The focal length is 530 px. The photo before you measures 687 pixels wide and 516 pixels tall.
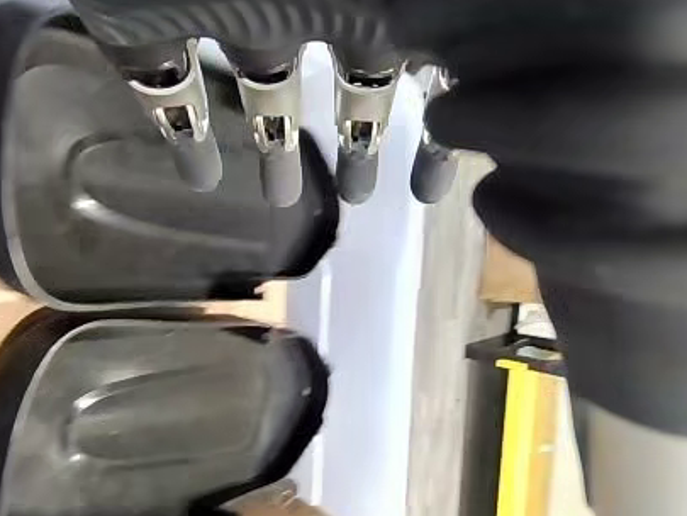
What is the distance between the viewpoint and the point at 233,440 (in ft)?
1.206

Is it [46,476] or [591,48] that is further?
[46,476]

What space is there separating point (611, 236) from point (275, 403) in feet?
1.217

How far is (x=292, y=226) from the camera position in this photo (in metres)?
0.396

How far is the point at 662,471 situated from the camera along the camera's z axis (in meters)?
0.062

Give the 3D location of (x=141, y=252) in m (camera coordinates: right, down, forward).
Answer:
(-0.116, -0.003, 0.297)

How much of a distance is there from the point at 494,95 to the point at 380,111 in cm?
8.3

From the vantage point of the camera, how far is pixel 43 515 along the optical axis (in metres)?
0.263

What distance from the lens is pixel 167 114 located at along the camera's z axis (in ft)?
0.434

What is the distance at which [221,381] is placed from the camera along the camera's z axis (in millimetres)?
355

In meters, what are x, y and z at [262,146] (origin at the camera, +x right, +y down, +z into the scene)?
(-0.024, -0.032, 0.158)

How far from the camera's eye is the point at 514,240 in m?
0.068

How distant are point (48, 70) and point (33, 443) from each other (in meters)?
0.183

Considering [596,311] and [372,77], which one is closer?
[596,311]

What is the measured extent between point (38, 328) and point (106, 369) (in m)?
0.050

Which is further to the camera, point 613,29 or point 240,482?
point 240,482

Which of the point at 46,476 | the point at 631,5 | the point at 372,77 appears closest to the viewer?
the point at 631,5

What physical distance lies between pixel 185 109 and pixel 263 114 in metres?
0.021

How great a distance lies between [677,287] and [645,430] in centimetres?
1.9

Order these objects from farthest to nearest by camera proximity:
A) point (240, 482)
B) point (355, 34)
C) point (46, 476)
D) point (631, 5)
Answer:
1. point (240, 482)
2. point (46, 476)
3. point (355, 34)
4. point (631, 5)

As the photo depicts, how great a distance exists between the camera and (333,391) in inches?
18.54

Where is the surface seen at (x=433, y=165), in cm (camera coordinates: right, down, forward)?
(2.6, -2.6, 15.9)

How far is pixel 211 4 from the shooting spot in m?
0.080
